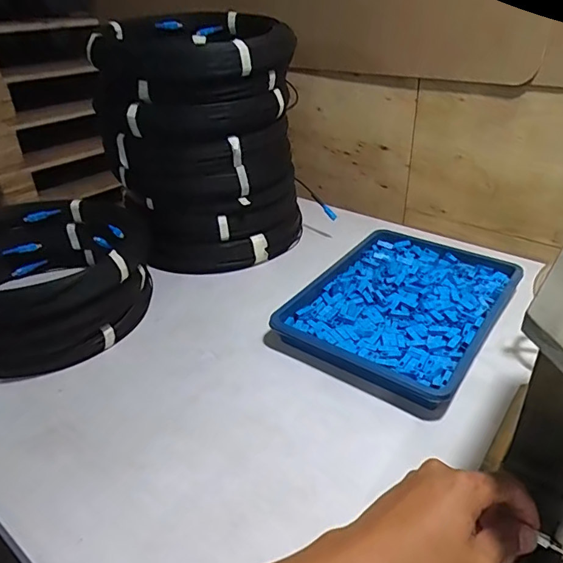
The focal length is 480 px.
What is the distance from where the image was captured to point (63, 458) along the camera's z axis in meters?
0.473

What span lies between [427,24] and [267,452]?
2.503 feet

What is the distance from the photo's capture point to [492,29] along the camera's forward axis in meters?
0.769

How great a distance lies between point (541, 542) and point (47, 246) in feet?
2.391

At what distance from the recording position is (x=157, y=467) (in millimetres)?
471

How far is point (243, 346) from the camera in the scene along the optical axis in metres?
0.644

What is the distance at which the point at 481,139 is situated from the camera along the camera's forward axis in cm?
85.4

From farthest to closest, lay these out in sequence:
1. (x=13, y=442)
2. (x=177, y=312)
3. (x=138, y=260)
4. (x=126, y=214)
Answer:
(x=126, y=214) > (x=177, y=312) > (x=138, y=260) > (x=13, y=442)

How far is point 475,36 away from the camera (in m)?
0.791

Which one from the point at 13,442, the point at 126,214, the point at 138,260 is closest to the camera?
the point at 13,442

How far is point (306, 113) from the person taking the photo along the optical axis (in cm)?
102.1

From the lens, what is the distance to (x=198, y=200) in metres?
0.758

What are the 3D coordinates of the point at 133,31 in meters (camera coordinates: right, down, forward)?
(-0.234, -0.395, 0.760)

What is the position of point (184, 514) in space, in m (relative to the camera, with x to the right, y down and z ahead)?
(-0.086, 0.208, 0.433)

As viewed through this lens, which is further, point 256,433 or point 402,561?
point 256,433

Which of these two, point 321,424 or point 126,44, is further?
point 126,44

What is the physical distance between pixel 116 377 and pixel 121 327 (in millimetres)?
73

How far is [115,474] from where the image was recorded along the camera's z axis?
0.462m

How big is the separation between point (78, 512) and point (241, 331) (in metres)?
0.303

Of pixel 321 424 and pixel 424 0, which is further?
pixel 424 0

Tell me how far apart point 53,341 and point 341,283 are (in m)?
0.381

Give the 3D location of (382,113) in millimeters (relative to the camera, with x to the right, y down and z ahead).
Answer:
(200, -332, 945)

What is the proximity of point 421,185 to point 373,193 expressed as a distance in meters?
0.110
